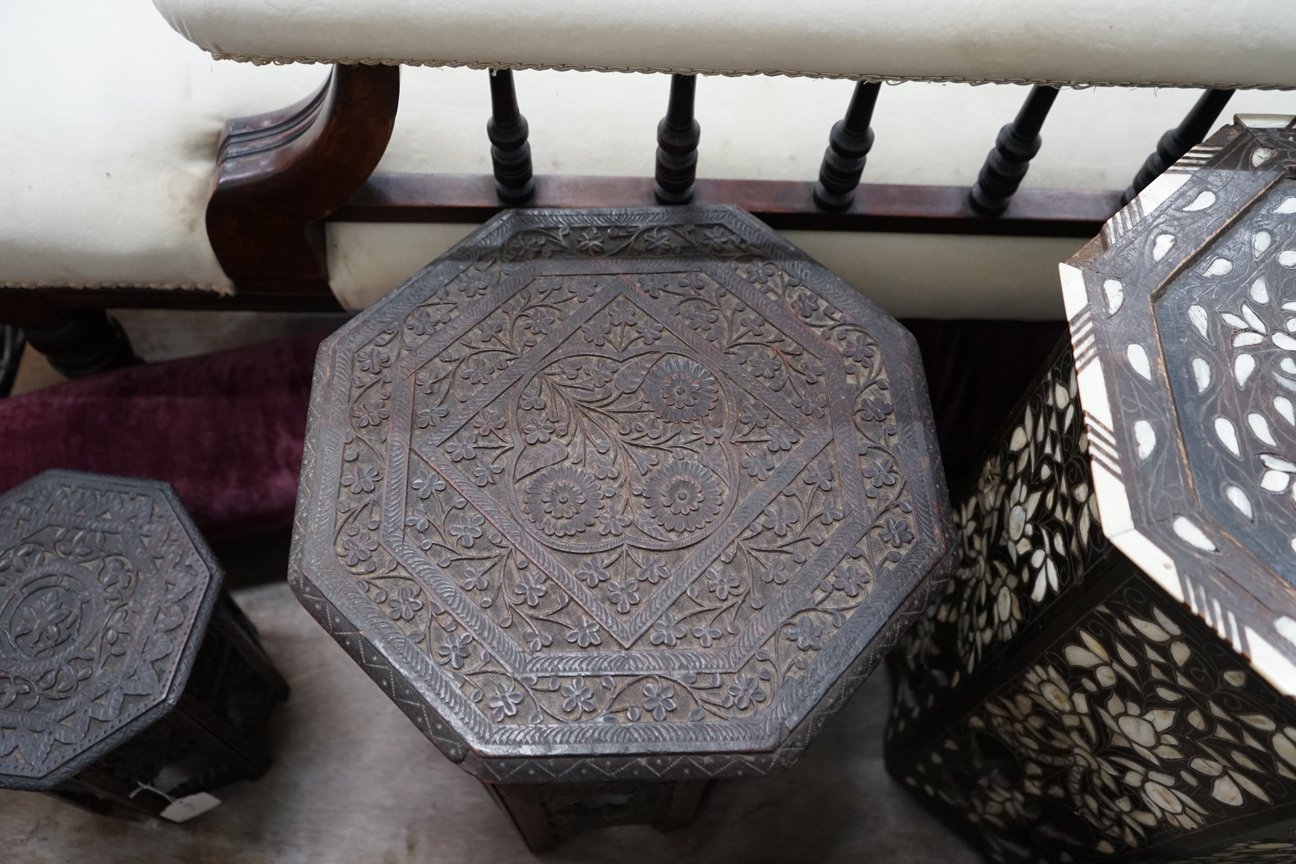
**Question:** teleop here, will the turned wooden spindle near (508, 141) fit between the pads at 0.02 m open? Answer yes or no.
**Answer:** No

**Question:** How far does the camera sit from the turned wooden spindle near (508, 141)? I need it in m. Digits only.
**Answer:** 1.063

